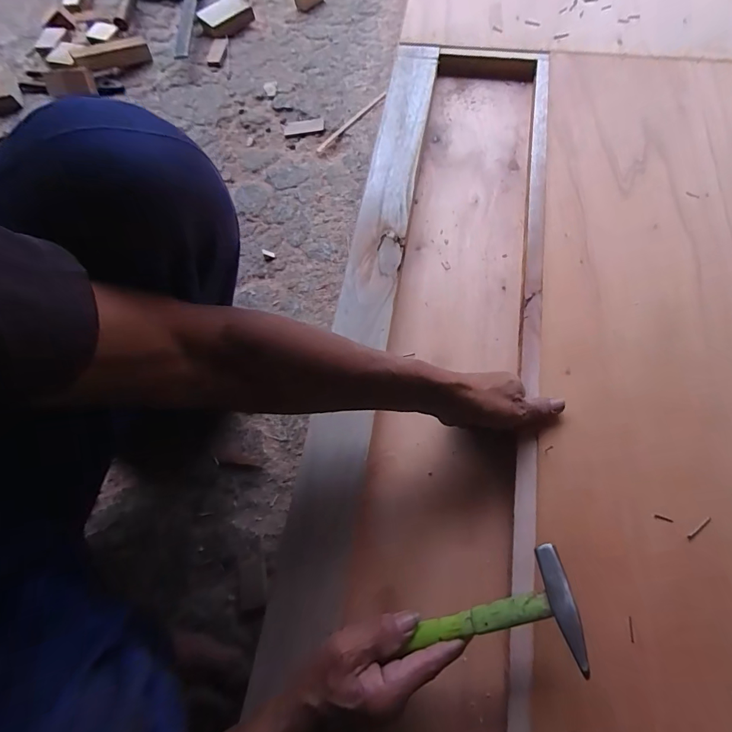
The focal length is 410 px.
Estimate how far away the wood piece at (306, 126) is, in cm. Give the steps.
Edges: (283, 131), (325, 125)
True size ≈ 8.0 cm
Size in pixels = √((325 − 283)² + (131 − 125)²) = 42 px
Depth = focal length × true size / size in pixels = 410 × 8.0 / 42 = 78.1 cm
